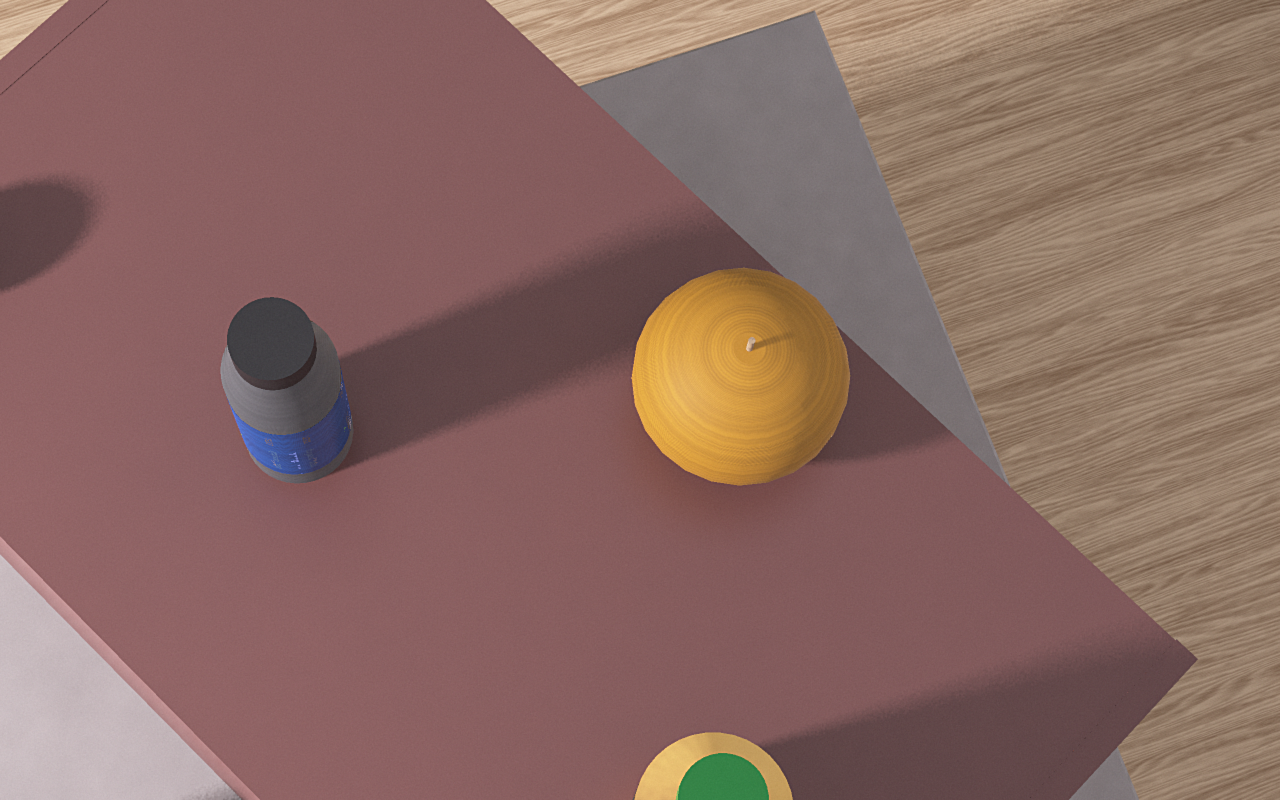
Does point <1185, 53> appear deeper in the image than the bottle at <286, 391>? Yes.
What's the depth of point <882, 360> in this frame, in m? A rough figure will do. 1.5
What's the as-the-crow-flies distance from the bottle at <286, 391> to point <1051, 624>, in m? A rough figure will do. 0.3
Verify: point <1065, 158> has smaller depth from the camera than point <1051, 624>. No.
